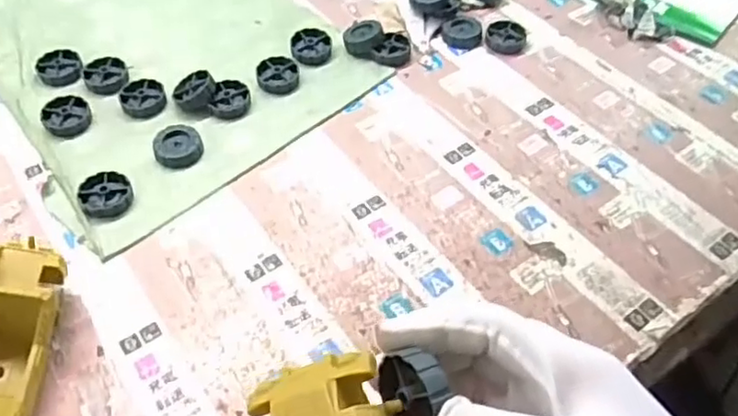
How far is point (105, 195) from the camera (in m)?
0.483
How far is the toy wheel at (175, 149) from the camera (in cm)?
52.2
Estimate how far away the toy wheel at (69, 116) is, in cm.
54.1
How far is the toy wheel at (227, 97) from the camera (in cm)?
55.6
